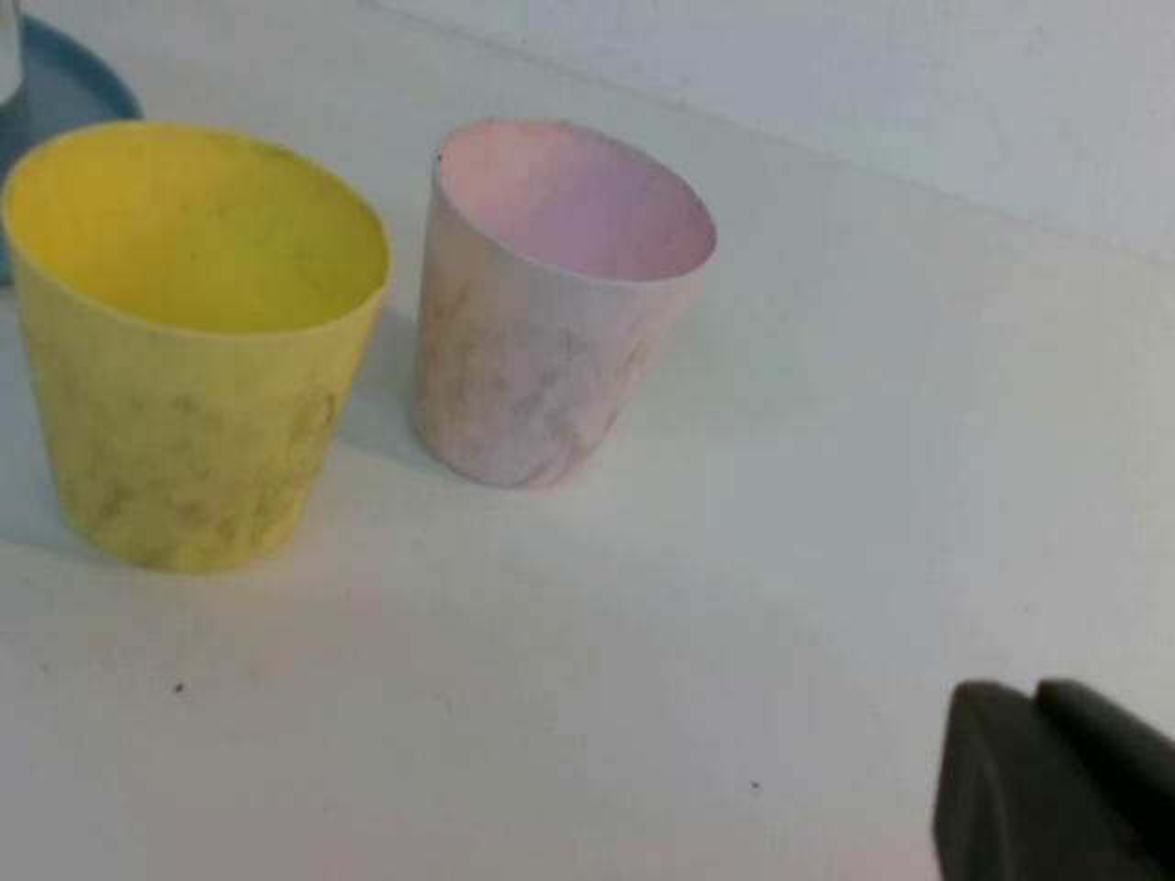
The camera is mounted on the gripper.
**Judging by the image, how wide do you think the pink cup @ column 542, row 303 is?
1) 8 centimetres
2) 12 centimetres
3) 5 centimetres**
1

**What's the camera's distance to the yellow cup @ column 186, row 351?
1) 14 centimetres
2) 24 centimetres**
2

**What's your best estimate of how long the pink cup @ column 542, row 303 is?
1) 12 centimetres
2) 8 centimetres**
1

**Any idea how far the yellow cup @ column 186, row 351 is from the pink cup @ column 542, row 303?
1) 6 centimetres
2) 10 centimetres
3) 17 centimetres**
2

